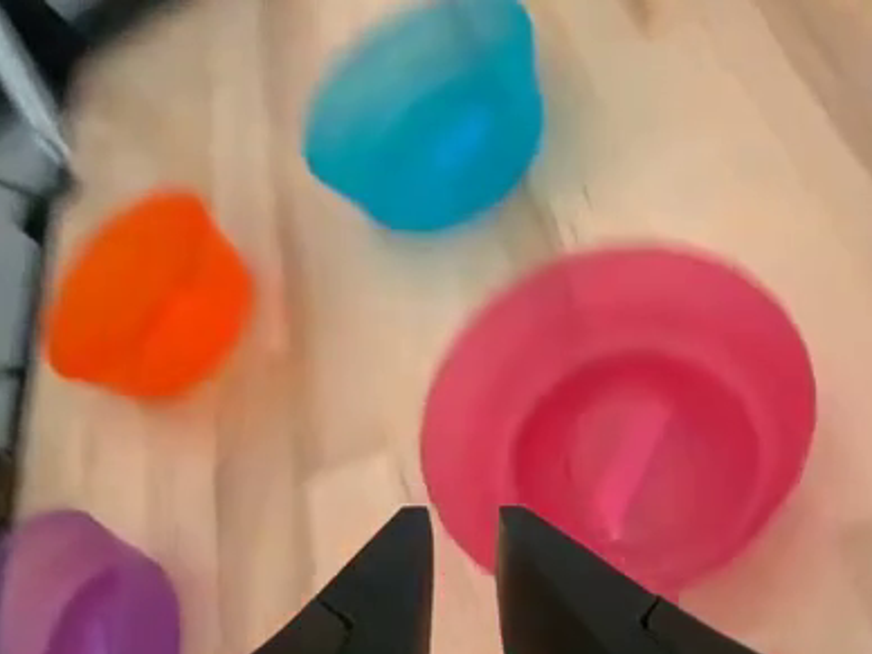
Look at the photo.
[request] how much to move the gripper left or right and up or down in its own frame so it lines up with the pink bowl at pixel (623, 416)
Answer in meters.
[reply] You'd move 0.068 m to the right and 0.038 m down.
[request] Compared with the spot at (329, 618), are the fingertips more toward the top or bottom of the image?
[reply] The fingertips are nearer the top of the image than the spot at (329, 618).
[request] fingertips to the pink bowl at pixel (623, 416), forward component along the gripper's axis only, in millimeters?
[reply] About 146 mm along the axis.
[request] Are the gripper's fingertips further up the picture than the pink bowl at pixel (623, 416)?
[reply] No.
